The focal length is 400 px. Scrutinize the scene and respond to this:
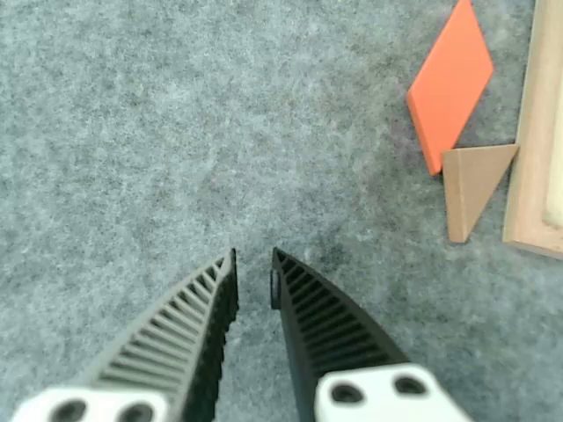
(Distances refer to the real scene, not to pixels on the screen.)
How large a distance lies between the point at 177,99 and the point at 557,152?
0.163 m

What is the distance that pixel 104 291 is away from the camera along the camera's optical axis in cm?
16.3

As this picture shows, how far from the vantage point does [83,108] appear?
173mm

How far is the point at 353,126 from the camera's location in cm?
17.8

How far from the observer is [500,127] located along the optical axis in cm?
18.4

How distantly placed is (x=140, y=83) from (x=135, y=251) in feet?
0.240

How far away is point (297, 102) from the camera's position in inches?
7.02

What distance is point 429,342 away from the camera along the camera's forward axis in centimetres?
16.9

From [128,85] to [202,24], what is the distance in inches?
1.71

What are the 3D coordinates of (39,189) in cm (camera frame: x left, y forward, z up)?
(10.1, 16.8, 1.0)

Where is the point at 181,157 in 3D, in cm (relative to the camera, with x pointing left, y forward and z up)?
(4.3, 17.3, 2.4)

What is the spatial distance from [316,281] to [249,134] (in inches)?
3.46

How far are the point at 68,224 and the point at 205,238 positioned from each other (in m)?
0.057

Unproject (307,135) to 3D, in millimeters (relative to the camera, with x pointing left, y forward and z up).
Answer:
(-12, 177, 35)

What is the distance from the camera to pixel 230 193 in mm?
172

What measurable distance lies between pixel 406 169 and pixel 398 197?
13 mm

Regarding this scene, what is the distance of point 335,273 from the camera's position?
0.170 meters

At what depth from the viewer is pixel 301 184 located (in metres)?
0.174
